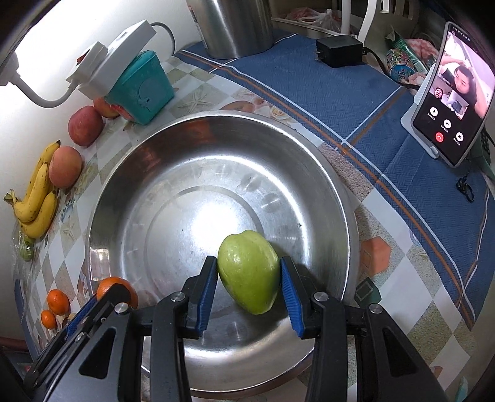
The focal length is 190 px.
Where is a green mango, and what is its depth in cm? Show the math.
Position in the image: (248, 261)
Endpoints: (223, 285), (278, 258)
Size in the image = √((278 - 223)² + (285 - 258)²) = 61 px
Physical size ≈ 3.7 cm
Depth = focal length × physical size / size in the image = 190 × 3.7 / 61 = 11.5 cm
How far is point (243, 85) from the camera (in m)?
0.202
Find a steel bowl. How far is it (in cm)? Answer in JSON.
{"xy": [219, 173], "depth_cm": 16.8}
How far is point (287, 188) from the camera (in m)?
0.149
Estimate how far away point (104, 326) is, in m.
0.051
